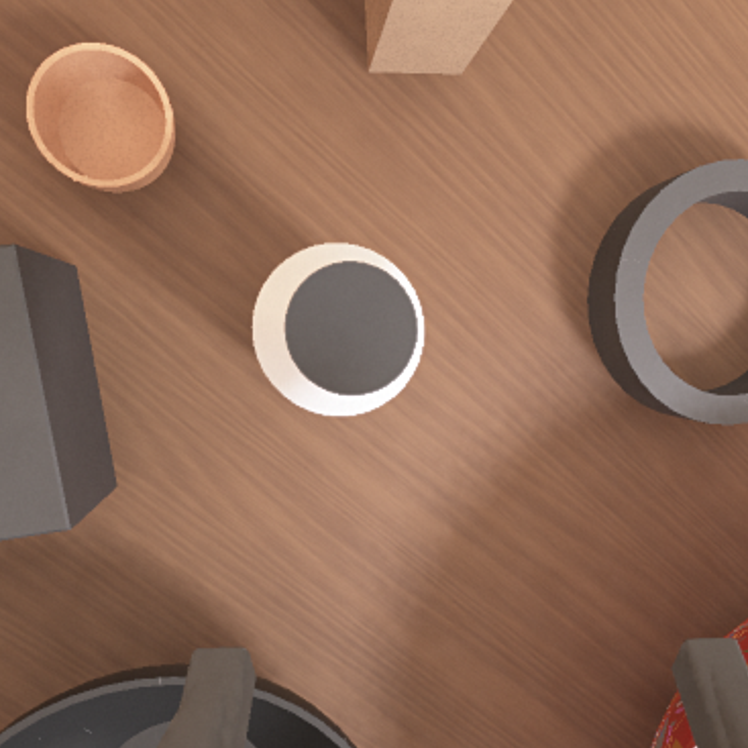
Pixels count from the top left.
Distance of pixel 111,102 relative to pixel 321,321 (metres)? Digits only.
0.144
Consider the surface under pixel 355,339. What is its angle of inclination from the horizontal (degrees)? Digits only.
0
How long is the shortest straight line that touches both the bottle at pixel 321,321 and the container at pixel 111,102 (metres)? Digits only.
0.051
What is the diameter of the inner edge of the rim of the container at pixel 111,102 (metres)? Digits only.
0.039
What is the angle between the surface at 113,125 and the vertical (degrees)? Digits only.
90
